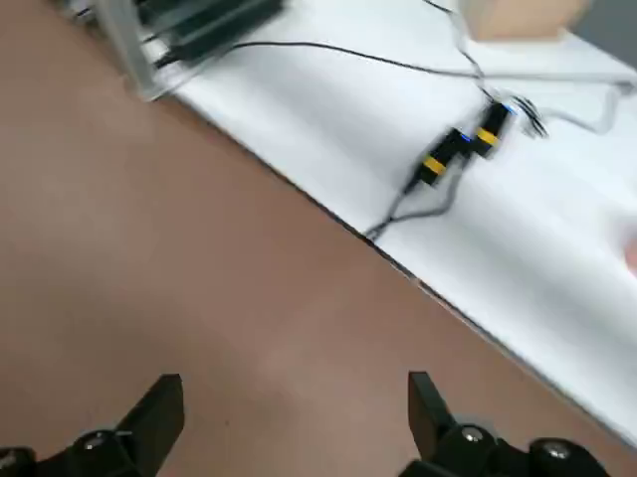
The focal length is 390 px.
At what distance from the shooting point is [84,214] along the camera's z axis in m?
0.55

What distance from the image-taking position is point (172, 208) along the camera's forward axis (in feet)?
1.85

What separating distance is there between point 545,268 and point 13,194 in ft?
2.61

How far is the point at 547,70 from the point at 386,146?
400 millimetres

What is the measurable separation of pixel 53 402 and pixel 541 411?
24.13 inches

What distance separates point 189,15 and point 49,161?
1.082 feet

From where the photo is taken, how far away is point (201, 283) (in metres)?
0.53

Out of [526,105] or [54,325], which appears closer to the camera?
[54,325]

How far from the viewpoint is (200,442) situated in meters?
0.45

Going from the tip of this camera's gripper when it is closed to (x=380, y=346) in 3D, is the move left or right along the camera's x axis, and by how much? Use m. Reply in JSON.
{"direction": "right", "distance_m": 0.090}

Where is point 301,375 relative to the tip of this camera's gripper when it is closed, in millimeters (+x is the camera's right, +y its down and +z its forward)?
(-16, 119, 339)

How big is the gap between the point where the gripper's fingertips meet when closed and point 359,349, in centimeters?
37.4

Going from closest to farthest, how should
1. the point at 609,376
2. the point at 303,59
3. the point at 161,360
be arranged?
1. the point at 161,360
2. the point at 609,376
3. the point at 303,59

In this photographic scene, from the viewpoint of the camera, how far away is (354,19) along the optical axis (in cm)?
76.5

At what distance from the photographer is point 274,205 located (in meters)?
0.58

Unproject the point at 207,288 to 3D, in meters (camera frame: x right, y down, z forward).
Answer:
(-0.153, 0.066, 0.525)

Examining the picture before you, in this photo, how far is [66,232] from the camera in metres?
0.53

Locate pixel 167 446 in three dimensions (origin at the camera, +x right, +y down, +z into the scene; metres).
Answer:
(-0.050, 0.068, 0.125)

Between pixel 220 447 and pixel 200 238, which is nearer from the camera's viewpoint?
pixel 220 447

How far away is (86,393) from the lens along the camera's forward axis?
0.46m

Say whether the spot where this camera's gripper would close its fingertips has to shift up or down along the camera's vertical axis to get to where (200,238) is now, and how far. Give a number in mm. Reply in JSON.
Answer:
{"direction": "up", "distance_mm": 58}

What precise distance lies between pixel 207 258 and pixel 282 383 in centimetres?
19.8

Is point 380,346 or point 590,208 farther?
point 590,208

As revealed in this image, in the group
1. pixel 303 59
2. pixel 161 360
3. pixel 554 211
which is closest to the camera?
pixel 161 360

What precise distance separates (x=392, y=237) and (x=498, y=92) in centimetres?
38.2

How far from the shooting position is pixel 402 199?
612 mm

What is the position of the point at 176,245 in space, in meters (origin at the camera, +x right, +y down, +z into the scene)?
(-0.202, 0.008, 0.544)
